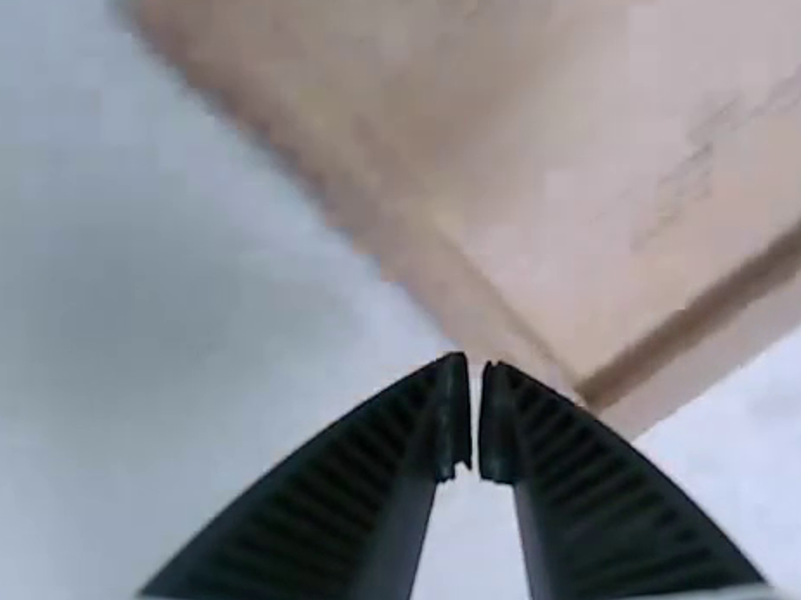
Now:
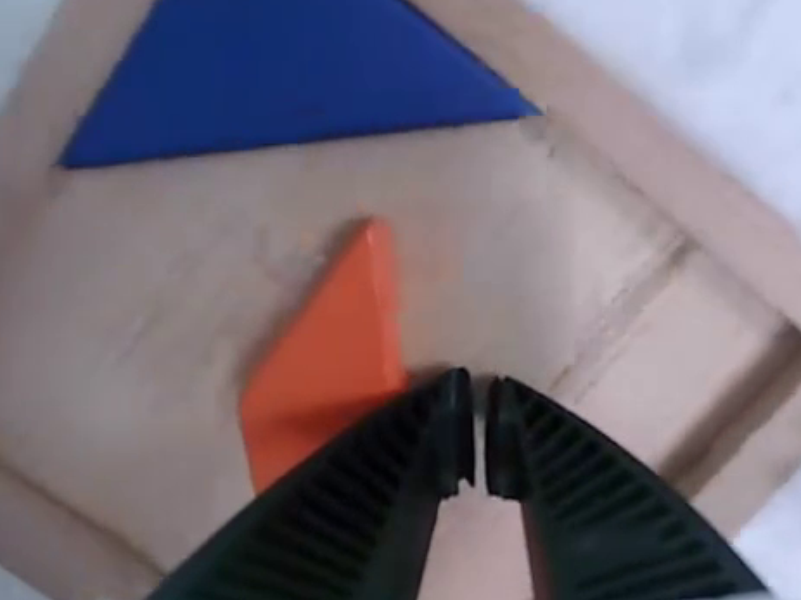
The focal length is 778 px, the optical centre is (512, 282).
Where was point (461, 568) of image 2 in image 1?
hidden
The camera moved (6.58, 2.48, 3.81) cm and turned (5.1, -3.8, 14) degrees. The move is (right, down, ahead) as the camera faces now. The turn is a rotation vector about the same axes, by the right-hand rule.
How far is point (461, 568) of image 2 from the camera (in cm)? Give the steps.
Match in image 1: hidden, so can't triangulate
Depth by eye ≈ 13.2 cm
